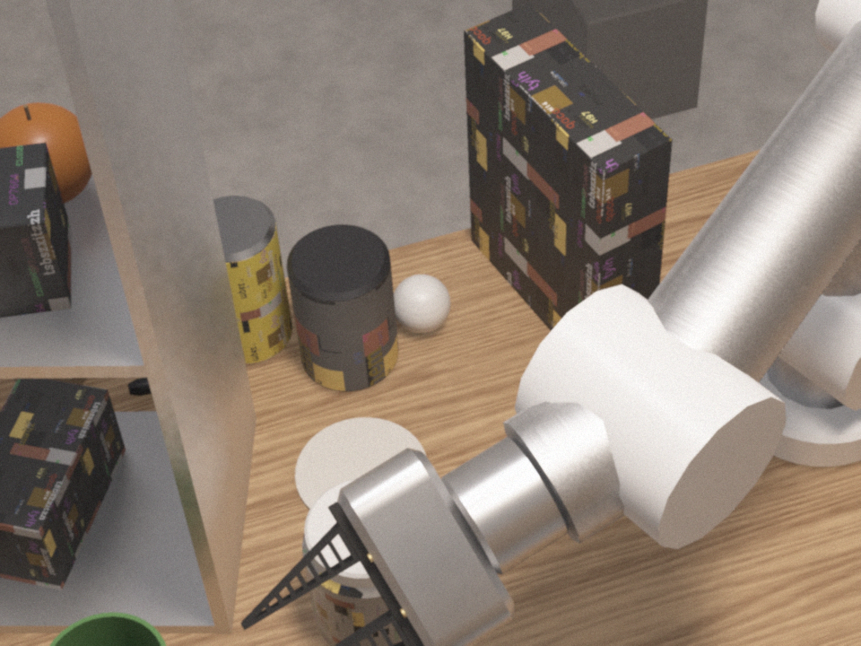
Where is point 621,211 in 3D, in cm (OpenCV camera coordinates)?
(12.8, -7.5, 114.6)

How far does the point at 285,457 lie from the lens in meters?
1.238

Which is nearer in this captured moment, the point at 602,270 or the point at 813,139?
the point at 813,139

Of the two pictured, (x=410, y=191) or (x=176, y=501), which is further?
(x=410, y=191)

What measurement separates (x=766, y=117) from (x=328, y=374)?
1.605 m

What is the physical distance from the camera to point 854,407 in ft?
3.805

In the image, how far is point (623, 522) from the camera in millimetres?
1189

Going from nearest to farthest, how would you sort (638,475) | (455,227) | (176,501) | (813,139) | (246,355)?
1. (638,475)
2. (813,139)
3. (176,501)
4. (246,355)
5. (455,227)

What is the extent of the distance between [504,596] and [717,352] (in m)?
0.171

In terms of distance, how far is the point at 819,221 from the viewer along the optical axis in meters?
0.939

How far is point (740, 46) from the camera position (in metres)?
2.814

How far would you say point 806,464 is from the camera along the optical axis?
1208mm

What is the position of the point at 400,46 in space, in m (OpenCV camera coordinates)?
(-0.050, -0.461, 2.851)

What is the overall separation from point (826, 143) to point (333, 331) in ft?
1.331

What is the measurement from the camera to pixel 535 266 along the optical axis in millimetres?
1274

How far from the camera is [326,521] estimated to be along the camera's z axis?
3.529 ft

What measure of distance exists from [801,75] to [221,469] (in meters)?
1.871
